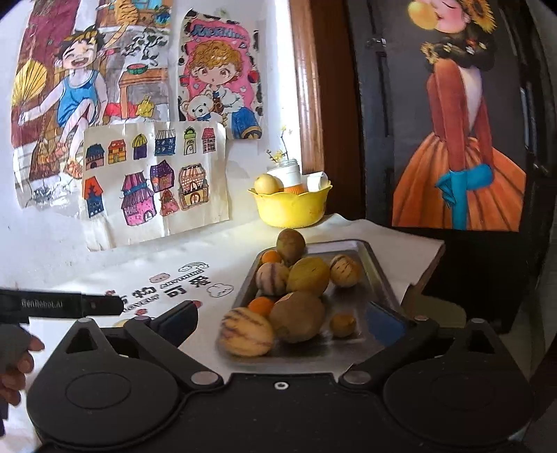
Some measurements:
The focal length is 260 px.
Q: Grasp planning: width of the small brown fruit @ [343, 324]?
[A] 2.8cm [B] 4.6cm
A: A
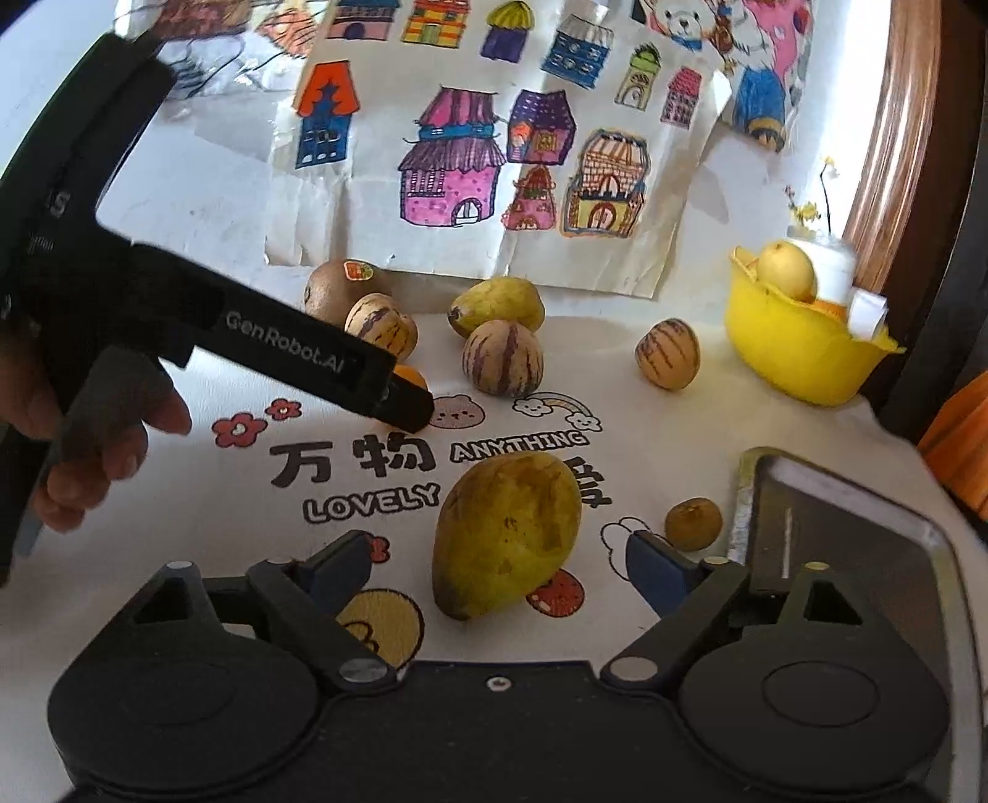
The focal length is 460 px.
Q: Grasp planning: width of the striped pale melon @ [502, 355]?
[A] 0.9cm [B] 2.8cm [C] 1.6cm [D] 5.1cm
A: D
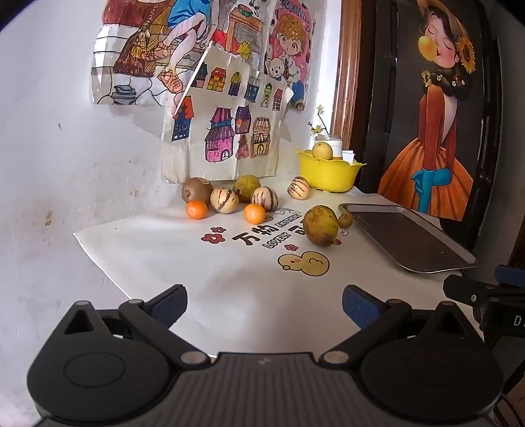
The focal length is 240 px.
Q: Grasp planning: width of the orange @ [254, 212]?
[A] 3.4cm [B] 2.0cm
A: A
